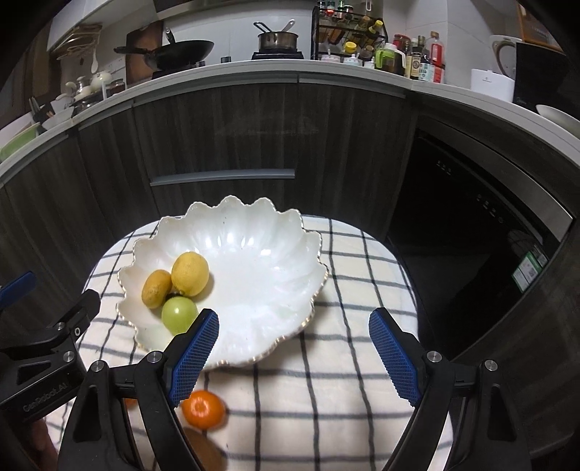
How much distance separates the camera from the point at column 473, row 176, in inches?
roughly 14.7 inches
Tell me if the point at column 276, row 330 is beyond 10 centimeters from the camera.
yes
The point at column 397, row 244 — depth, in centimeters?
roughly 82.3 centimeters
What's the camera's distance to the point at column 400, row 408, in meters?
roughly 0.187 meters
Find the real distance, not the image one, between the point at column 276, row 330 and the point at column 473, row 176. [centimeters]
roughly 52.3 centimeters
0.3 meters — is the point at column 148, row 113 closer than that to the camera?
no
